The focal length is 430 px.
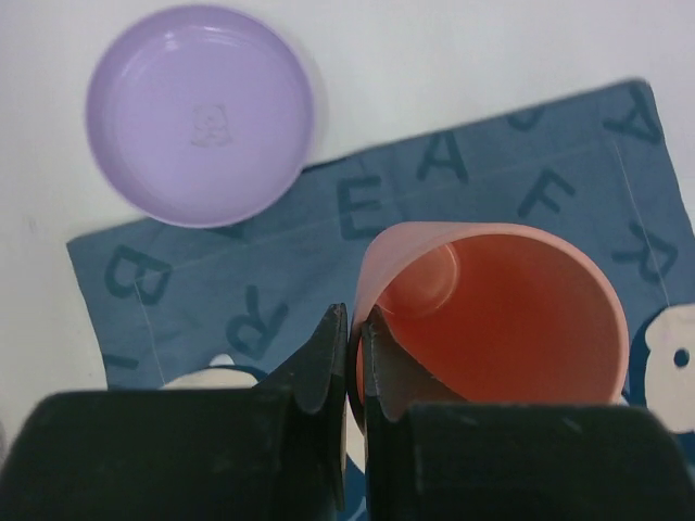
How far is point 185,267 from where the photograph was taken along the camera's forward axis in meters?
0.386

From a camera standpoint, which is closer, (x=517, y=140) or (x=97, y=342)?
(x=97, y=342)

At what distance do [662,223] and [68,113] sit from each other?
57.6 cm

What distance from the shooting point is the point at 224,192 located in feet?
1.277

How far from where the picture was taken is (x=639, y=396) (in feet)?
1.329

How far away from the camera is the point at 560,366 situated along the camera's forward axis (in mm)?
149

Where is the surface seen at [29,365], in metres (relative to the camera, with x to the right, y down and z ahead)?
(-0.290, 0.093, 0.376)

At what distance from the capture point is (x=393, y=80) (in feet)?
1.325

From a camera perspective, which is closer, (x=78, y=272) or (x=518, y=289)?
(x=518, y=289)

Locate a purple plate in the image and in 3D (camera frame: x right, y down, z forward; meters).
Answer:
(201,114), at (-0.141, -0.136, 0.392)

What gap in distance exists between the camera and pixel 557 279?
0.145 metres

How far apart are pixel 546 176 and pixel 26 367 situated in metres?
0.513

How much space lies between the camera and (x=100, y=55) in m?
0.389

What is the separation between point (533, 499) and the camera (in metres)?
0.028

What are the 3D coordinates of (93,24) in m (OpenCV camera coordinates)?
(-0.241, -0.220, 0.389)

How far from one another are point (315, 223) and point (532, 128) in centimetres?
23.0

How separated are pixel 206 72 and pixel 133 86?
69 mm

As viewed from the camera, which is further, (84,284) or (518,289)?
(84,284)

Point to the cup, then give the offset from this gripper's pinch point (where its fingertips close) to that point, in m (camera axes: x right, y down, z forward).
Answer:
[489, 315], offset (0.060, 0.005, 0.040)
